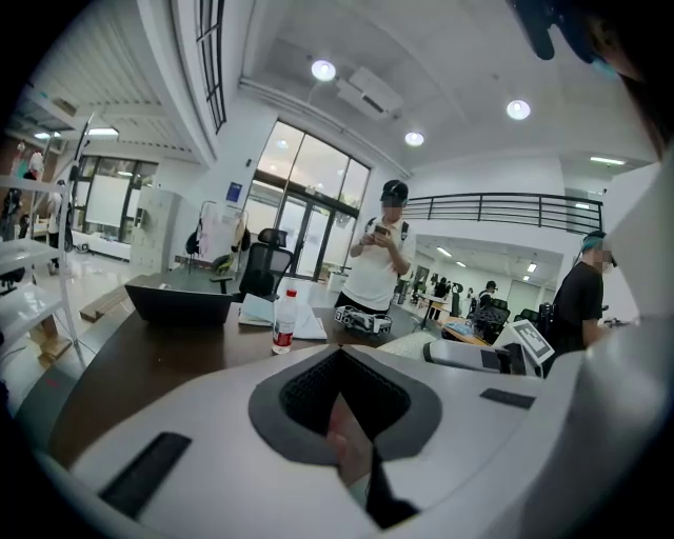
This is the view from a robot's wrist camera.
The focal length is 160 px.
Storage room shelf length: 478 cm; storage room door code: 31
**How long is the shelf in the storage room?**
The storage room shelf is 478 cm long.

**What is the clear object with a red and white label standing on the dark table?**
A plastic drink bottle.

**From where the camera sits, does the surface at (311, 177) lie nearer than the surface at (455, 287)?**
No

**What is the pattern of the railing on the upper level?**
It has black horizontal bars held up by vertical posts.

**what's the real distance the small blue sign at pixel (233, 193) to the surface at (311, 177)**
The real-world distance between the small blue sign at pixel (233, 193) and the surface at (311, 177) is approximately 2.17 m.

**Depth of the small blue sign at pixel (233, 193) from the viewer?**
The small blue sign at pixel (233, 193) has a depth from the camera of 3.07 m.

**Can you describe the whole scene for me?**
This is a wide, fisheye view of a bright indoor workspace with white walls, a high ceiling and round ceiling lights. A person in a white shirt and dark cap stands behind a dark table, looking at something in their hands, and a person in a black shirt is at the right. Office chairs, tall glass doors and an upper level with a black railing are in the background.

